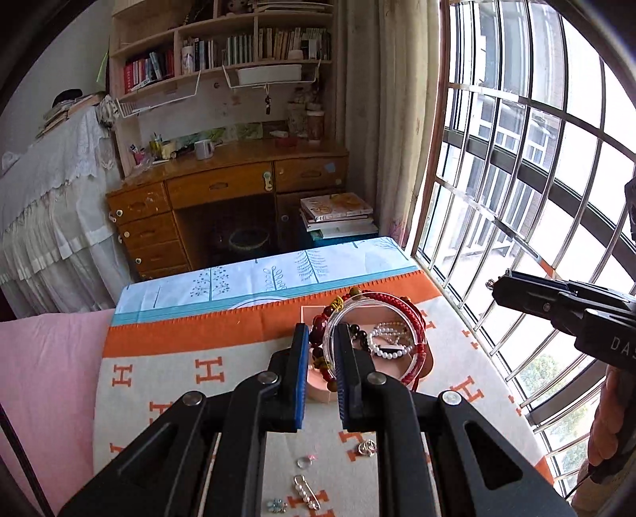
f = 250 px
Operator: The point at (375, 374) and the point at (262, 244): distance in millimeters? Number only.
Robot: 1280
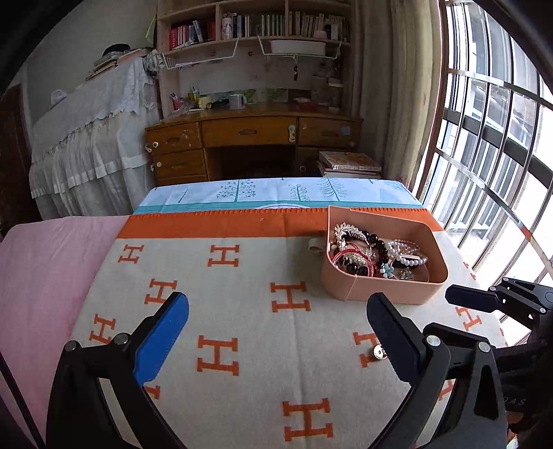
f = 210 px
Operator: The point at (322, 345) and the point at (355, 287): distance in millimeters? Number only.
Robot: 75
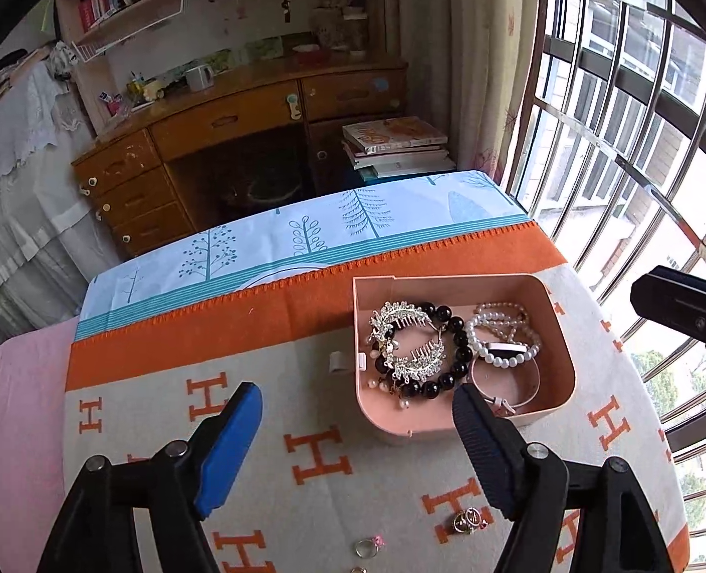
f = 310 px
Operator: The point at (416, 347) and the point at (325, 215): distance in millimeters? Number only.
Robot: 216
